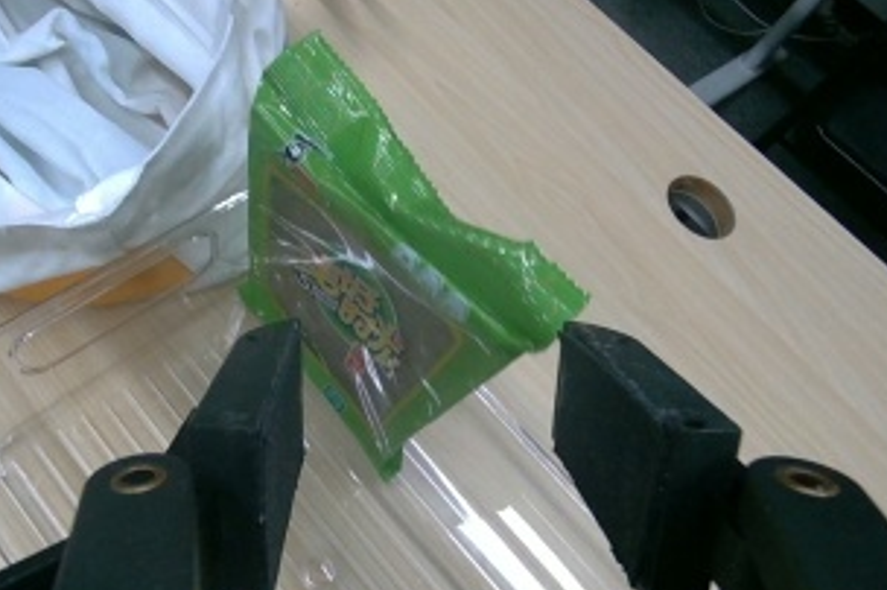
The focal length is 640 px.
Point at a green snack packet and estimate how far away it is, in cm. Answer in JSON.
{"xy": [421, 296], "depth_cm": 18.4}
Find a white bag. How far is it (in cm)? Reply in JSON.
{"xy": [4, 118], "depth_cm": 29.6}
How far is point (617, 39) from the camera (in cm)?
46.4
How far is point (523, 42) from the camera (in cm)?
44.0
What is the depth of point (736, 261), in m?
0.397
